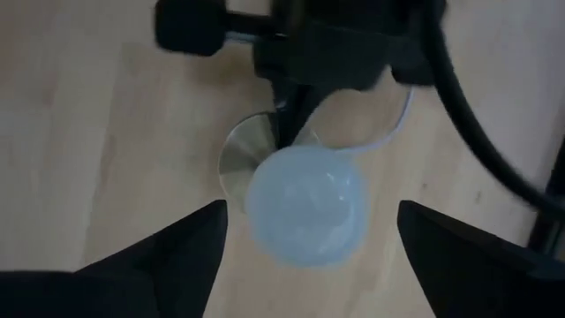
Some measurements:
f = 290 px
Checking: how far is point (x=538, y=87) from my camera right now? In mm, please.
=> About 316 millimeters.
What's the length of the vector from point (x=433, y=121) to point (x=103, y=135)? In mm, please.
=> About 315 millimeters.
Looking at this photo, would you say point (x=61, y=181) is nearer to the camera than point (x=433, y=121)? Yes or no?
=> Yes.
